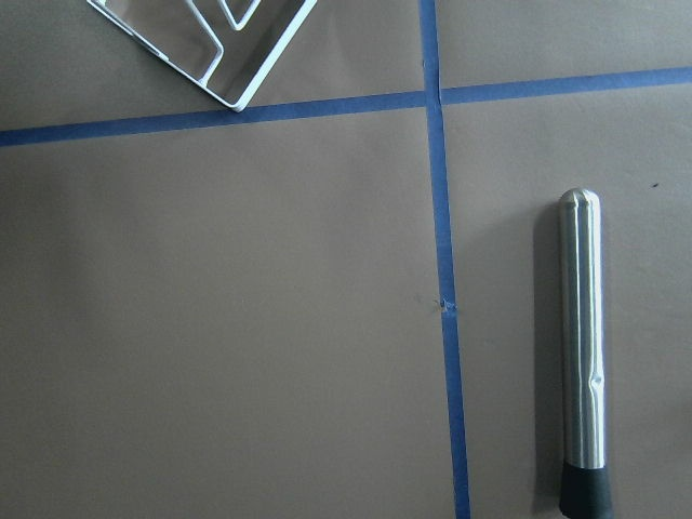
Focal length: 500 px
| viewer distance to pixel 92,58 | 31.7 centimetres |
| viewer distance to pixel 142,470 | 34.0 centimetres |
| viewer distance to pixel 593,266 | 31.0 centimetres |
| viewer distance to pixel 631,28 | 31.2 centimetres |
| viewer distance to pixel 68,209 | 32.6 centimetres |
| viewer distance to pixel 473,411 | 33.4 centimetres |
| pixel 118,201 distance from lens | 32.5 centimetres |
